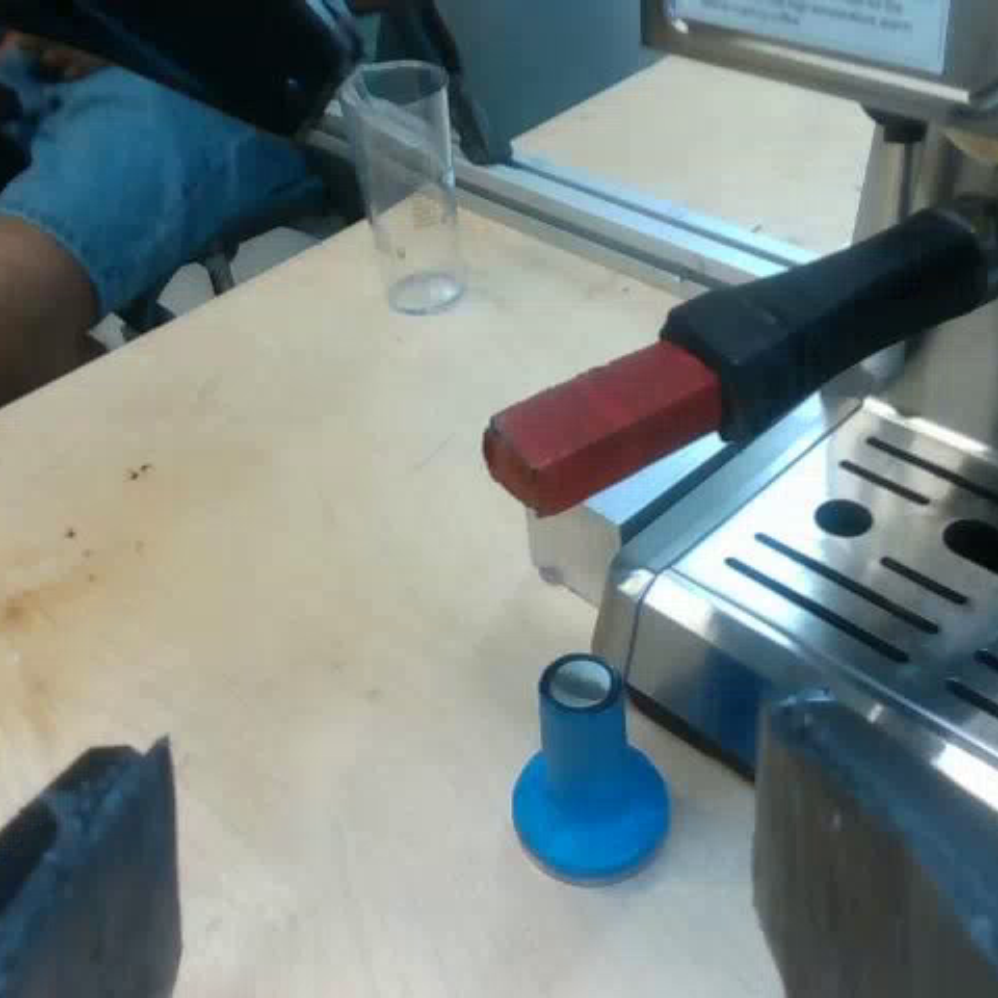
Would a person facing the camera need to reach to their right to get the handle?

No.

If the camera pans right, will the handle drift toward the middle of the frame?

Yes.

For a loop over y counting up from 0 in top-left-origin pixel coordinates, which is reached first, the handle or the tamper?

The handle.

